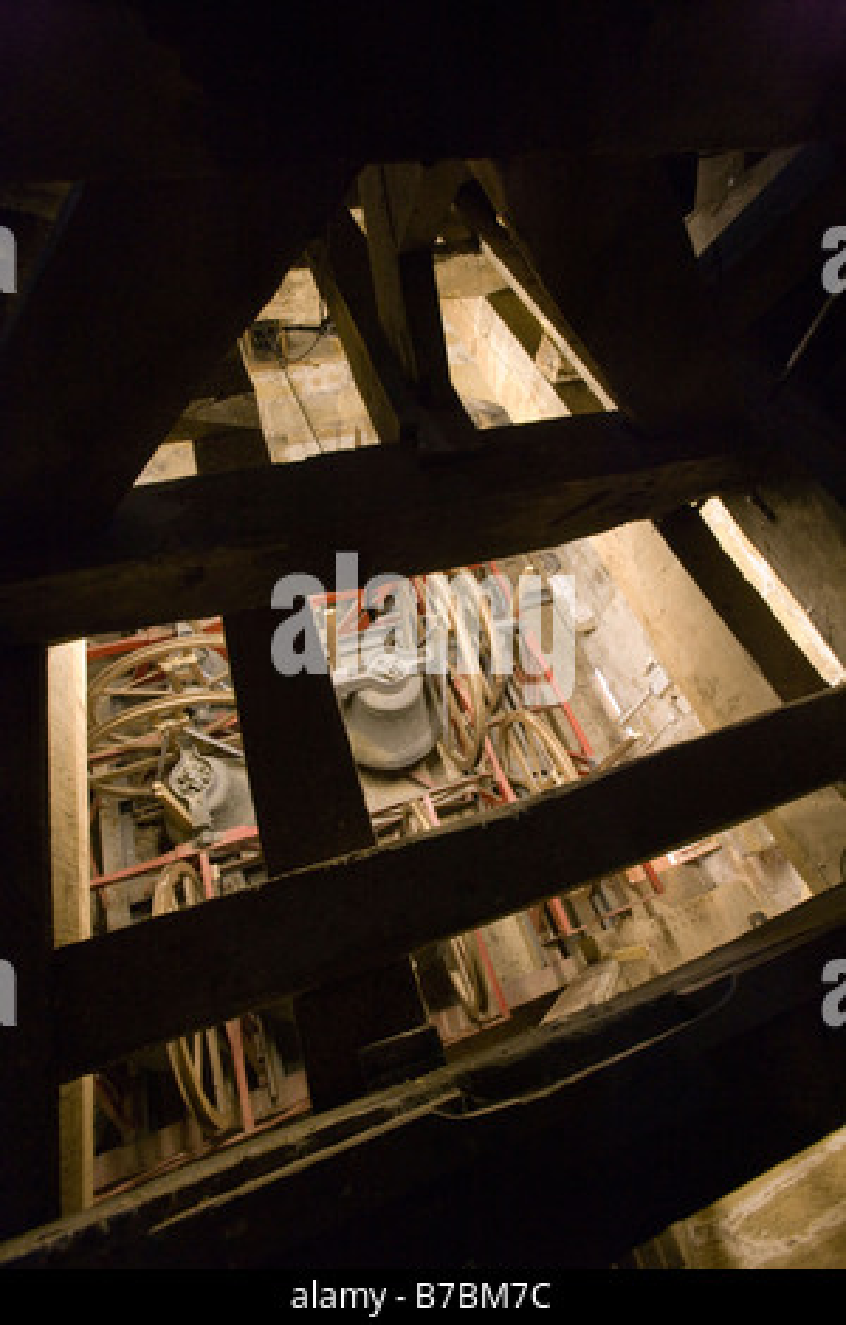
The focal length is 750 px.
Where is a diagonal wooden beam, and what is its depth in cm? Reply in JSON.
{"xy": [413, 288], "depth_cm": 298.6}
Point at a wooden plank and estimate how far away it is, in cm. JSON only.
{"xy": [308, 818], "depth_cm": 281.1}
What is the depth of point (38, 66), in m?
1.540
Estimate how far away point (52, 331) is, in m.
2.020
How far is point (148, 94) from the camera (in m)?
1.629
